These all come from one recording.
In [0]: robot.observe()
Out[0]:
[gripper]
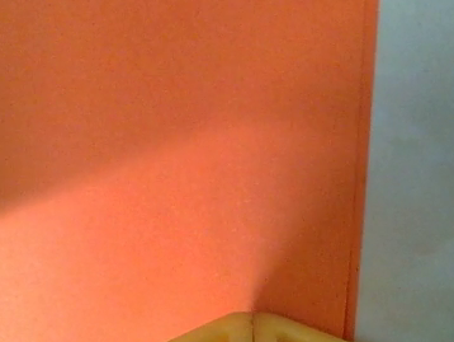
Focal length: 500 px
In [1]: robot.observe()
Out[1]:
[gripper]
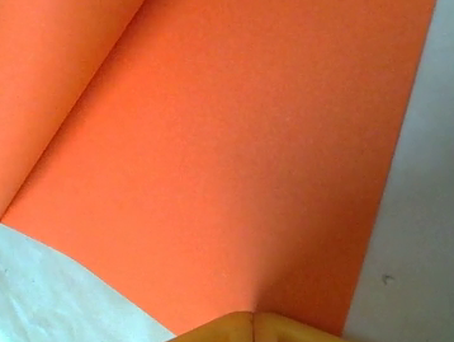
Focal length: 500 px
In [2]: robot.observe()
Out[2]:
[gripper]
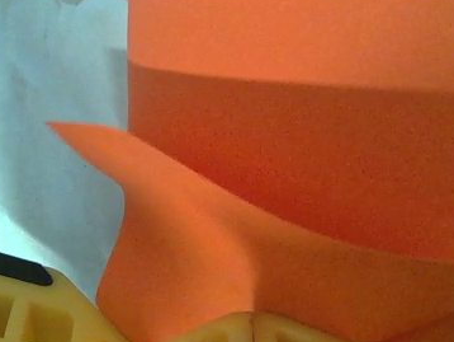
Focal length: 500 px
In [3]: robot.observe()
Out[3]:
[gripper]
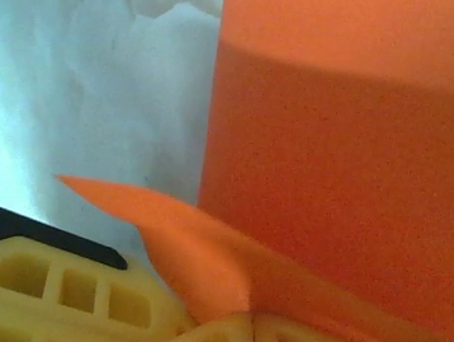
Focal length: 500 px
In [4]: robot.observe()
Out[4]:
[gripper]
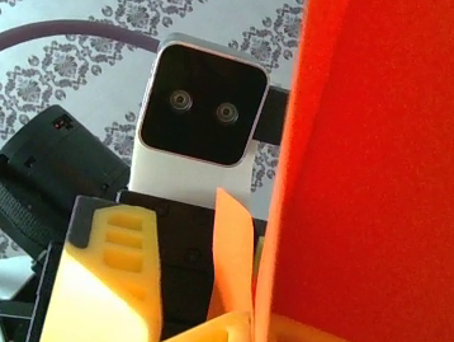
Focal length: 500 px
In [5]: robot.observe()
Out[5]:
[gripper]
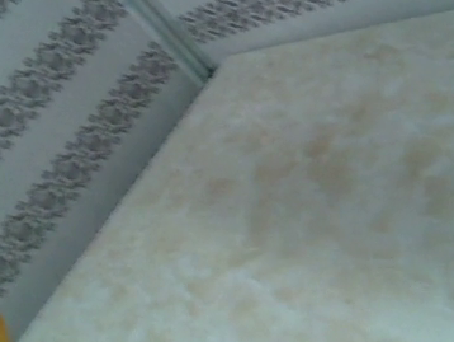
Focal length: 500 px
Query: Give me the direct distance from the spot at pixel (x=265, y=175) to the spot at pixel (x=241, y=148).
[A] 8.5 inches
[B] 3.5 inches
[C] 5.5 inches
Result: B
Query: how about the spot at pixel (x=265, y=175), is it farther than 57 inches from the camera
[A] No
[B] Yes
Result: A
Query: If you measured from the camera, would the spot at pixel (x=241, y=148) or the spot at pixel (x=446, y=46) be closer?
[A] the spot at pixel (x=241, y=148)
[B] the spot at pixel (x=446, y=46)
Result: B
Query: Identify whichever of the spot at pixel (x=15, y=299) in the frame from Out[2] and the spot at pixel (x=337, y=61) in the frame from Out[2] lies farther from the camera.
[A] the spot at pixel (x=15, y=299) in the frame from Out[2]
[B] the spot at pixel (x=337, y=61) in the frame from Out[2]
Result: A
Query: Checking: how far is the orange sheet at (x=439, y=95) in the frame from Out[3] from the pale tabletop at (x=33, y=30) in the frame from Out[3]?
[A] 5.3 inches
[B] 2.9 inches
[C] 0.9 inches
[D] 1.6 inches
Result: A
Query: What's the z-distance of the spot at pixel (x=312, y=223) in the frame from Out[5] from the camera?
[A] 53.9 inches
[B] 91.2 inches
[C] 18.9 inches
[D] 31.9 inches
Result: C
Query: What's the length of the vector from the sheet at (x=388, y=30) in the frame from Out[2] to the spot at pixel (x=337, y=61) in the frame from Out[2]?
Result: 0.3 inches
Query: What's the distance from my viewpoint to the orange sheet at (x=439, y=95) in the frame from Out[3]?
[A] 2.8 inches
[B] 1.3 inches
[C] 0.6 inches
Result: A
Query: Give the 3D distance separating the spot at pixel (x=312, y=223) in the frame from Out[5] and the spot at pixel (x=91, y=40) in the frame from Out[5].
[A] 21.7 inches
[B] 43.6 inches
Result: A
